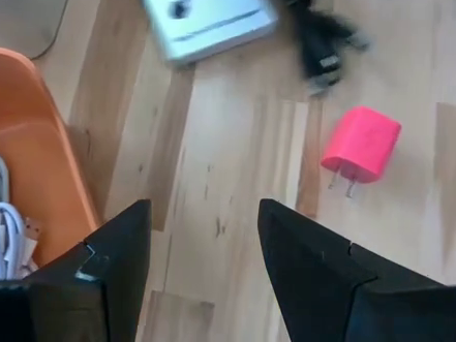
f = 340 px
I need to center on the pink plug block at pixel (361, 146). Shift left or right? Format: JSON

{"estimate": "right"}

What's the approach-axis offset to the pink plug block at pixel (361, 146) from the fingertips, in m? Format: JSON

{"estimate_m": 0.108}

